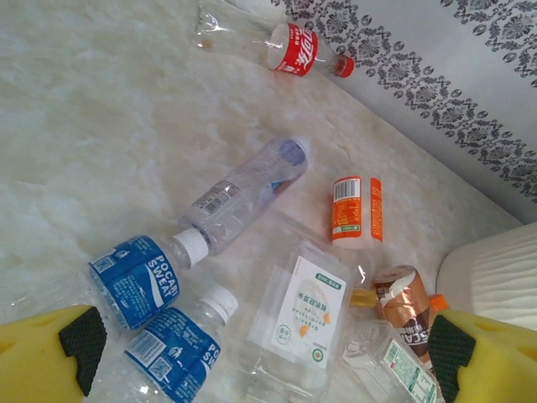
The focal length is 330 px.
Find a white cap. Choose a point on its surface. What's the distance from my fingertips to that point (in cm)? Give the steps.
Where the fingertips would meet: at (265, 324), depth ≈ 9.4 cm
White cap: at (193, 241), depth ≈ 28.7 cm
Forward = object depth - fingertip depth = 28.7 - 9.4 = 19.3 cm
Right of the fingertips ≈ -6.1 cm
Down from the fingertips ≈ -0.2 cm
Distance = sqrt(forward^2 + right^2 + down^2) = sqrt(19.3^2 + (-6.1)^2 + (-0.2)^2) = 20.2 cm
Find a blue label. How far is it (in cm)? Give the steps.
Pixel: (174, 352)
Edge pixels: (148, 325), (204, 381)
Size in the image = sqrt((204 - 148)^2 + (381 - 325)^2) = 79 px
True size ≈ 5.9 cm
Depth = focal length * true size / size in the image = 330 * 5.9 / 79 = 24.6 cm
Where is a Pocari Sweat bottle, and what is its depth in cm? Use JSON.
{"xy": [137, 274], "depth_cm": 24.1}
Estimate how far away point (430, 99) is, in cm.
52.1
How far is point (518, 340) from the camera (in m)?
0.072
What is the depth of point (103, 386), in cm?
26.0
